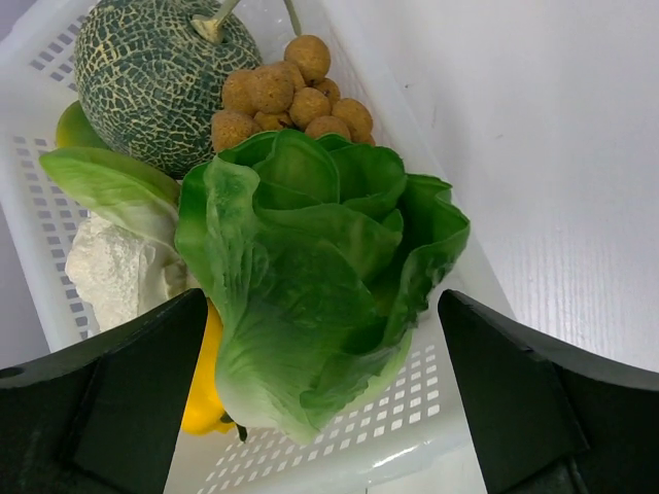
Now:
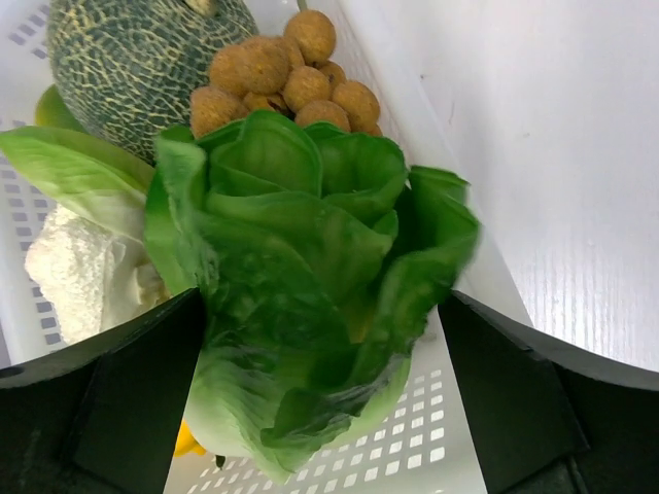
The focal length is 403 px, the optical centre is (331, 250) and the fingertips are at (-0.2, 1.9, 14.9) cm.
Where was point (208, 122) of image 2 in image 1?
[229, 141]
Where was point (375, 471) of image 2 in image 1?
[382, 429]
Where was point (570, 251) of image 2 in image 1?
[541, 237]
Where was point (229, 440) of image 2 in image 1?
[258, 412]
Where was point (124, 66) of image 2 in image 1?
[148, 92]
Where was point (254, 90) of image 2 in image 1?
[265, 110]
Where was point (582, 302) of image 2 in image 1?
[553, 280]
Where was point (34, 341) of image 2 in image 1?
[71, 337]
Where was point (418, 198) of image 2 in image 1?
[410, 198]
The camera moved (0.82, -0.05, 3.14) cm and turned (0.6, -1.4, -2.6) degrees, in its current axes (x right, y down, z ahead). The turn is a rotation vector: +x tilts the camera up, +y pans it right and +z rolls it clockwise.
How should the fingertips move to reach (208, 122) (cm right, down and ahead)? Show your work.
Same point in image 1: (229, 141)
Lens distortion: small
Without the rotation = (229, 141) rotated by (-0.6, 1.4, 2.6) degrees = (245, 142)
Shift in x = 245 - 208 = 37 px
Pixels from centre = 245 - 331 = -86 px
Depth = (focal length * move right - pixels from centre * move ahead) / shift = (403 * 0.82 - (-86) * 3.14) / 37 = (330.46 - (-270.04)) / 37 = 600.5 / 37 = 16.2 cm
Right of the camera = (x - centre x) * depth / focal length = (208 - 331) * 16.2 / 403 = -4.9 cm
Down from the camera = (y - centre y) * depth / focal length = (122 - 250) * 16.2 / 403 = -5.1 cm
Offset = (right, down, depth) - fingertips = (-4.9, -5.1, 16.2) - (-0.2, 1.9, 14.9) = (-4.7, -7.0, 1.3) cm
Would closing now pinch that exact spot? no
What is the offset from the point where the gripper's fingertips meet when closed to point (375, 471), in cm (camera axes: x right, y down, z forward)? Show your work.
Same point in image 1: (382, 429)
Lens distortion: small
Without the rotation = (382, 429) rotated by (-0.6, 1.4, 2.6) degrees = (384, 437)
Shift in y = 437 - 471 = -34 px
Pixels from centre = 437 - 250 = 187 px
Depth = (focal length * move down - pixels from centre * move ahead) / shift = (403 * (-0.05) - 187 * 3.14) / (-34) = (-20.15 - 587.18) / (-34) = -607.33 / (-34) = 17.9 cm
Right of the camera = (x - centre x) * depth / focal length = (375 - 331) * 17.9 / 403 = 2.0 cm
Down from the camera = (y - centre y) * depth / focal length = (471 - 250) * 17.9 / 403 = 9.8 cm
Offset = (right, down, depth) - fingertips = (2.0, 9.8, 17.9) - (-0.2, 1.9, 14.9) = (2.2, 7.9, 3.0) cm
Would closing now pinch that exact spot? no
